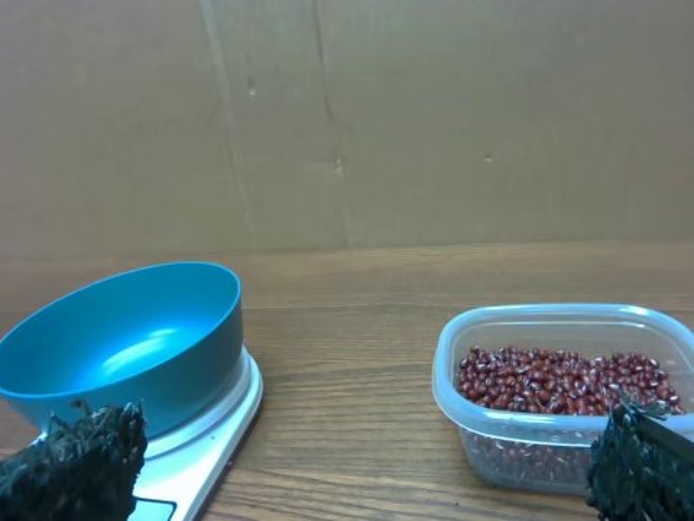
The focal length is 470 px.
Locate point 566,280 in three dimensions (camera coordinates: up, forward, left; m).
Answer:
(-0.022, 0.501, -0.241)

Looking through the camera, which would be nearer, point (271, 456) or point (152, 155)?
point (271, 456)

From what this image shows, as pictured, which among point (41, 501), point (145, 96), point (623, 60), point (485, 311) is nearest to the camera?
point (41, 501)

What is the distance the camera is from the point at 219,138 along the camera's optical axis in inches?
25.35

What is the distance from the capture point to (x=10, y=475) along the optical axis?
66 mm

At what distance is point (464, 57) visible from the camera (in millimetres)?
527

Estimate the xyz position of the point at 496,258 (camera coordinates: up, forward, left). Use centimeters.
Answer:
(0.3, 56.9, -18.5)

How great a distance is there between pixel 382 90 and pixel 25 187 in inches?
22.97

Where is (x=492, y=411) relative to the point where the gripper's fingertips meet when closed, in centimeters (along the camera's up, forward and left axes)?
(-4.7, 15.2, -7.2)

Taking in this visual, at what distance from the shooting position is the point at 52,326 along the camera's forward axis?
1.242ft

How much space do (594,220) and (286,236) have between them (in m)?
0.412

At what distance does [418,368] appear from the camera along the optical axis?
0.403 m

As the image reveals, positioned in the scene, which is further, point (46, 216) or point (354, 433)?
point (46, 216)

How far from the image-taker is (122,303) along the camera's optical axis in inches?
16.31

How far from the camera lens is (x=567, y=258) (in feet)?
1.778

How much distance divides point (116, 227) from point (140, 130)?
0.551 ft

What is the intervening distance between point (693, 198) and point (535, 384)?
40.6cm

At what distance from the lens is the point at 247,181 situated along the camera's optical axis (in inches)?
25.98

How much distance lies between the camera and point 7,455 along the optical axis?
0.384 metres

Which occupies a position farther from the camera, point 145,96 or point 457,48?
point 145,96

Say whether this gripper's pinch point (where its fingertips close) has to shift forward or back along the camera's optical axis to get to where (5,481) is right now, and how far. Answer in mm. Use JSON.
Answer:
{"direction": "back", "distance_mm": 31}

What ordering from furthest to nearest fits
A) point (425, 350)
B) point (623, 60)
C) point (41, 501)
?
1. point (623, 60)
2. point (425, 350)
3. point (41, 501)

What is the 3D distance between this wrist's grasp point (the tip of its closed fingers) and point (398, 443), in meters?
0.257

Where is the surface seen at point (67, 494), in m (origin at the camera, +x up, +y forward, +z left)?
(-0.036, 0.075, 0.043)

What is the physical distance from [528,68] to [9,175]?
30.36 inches

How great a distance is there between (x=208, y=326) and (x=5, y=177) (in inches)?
22.39

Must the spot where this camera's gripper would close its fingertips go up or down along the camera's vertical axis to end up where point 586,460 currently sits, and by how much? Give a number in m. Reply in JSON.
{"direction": "down", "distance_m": 0.072}
